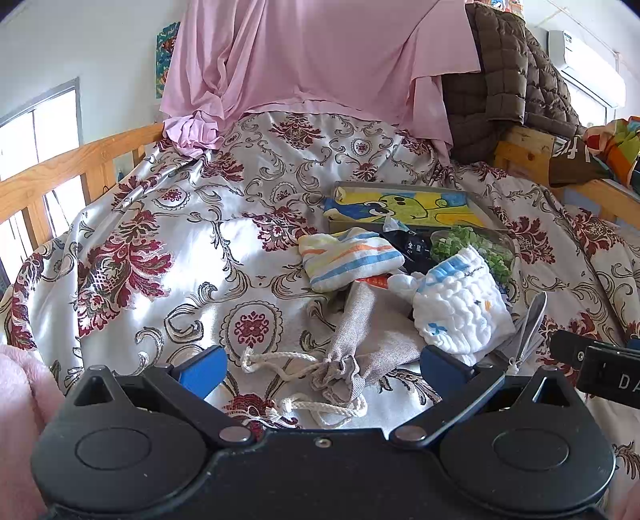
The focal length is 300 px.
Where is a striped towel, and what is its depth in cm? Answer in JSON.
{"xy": [339, 259], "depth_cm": 36.2}
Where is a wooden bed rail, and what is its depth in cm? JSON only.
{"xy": [83, 157], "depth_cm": 42.0}
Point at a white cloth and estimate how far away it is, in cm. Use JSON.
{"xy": [461, 315], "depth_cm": 28.1}
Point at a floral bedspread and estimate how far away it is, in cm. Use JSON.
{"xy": [181, 262], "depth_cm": 33.4}
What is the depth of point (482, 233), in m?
0.467
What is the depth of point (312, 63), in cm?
99.0
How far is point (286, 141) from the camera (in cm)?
79.8
